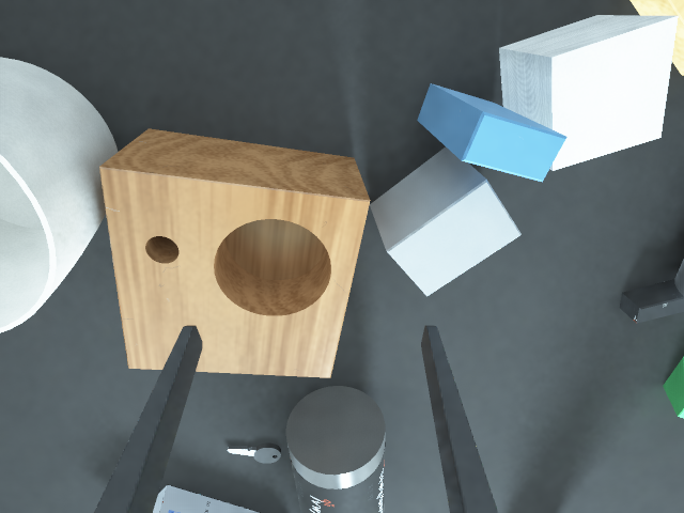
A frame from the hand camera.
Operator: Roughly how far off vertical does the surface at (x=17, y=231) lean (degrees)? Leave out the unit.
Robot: 11
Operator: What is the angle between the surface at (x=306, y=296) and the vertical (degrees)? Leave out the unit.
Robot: 0
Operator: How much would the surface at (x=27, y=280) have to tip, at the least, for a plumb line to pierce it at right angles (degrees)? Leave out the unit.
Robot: 85
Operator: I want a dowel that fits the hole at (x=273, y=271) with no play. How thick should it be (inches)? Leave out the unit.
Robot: 2
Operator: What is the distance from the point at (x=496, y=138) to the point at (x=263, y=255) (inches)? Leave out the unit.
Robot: 4
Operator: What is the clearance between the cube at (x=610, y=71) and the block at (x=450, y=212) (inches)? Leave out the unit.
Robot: 1
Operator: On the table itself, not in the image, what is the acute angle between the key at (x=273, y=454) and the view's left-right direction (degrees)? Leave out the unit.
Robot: 12
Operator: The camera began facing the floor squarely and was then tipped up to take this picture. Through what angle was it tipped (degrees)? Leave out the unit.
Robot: 32
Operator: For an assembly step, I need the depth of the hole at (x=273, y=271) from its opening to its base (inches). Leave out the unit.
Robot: 1
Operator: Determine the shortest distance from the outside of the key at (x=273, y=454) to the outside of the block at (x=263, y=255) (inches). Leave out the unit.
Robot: 5
